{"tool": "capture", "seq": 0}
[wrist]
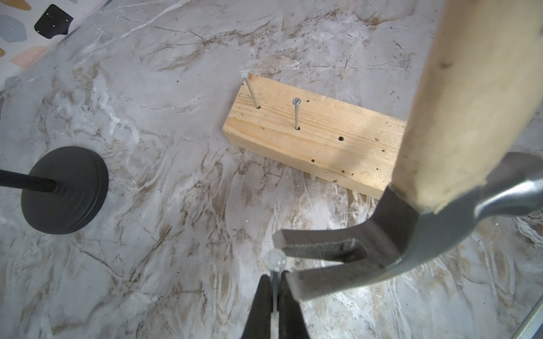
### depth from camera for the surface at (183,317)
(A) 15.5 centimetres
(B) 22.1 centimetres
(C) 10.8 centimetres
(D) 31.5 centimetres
(B)

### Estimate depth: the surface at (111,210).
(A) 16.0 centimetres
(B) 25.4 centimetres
(B)

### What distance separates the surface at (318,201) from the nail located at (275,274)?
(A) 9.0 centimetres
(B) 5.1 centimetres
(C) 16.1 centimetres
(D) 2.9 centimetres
(C)

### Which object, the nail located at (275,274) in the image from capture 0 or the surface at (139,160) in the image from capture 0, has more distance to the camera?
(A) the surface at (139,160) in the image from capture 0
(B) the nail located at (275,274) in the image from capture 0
(A)

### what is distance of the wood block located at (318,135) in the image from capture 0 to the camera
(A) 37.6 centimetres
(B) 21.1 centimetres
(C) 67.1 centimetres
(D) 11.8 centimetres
(B)

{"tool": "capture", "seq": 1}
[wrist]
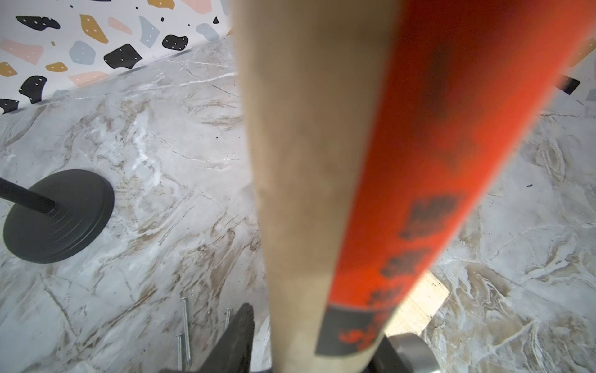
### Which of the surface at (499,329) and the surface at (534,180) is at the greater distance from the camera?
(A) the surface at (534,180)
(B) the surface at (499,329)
(A)

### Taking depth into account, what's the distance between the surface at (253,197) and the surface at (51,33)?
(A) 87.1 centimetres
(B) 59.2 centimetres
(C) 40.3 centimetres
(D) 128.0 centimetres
(C)

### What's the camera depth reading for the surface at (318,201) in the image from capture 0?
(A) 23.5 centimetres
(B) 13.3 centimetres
(A)

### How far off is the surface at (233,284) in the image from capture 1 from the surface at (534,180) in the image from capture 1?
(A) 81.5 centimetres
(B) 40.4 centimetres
(B)

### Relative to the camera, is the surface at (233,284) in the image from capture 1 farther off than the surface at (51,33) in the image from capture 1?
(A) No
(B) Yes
(A)

